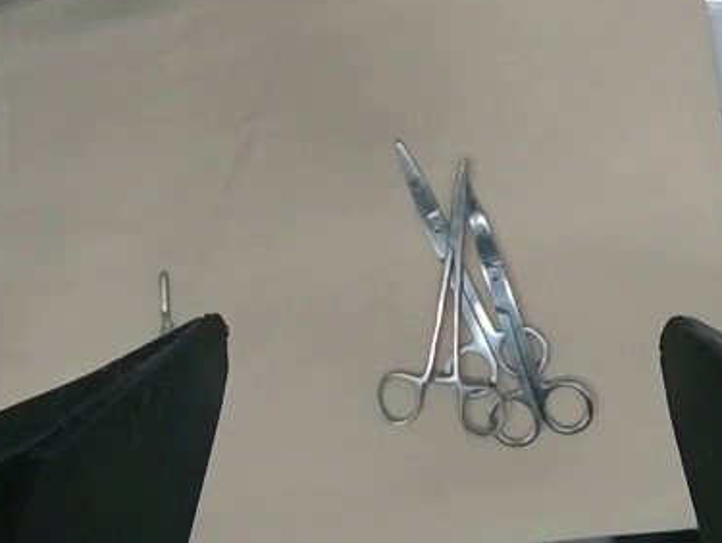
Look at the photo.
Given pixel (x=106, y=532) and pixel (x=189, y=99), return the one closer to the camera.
Pixel (x=106, y=532).
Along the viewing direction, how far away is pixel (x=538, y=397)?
Around 38.0 centimeters.
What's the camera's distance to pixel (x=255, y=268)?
Around 40.6 centimeters.
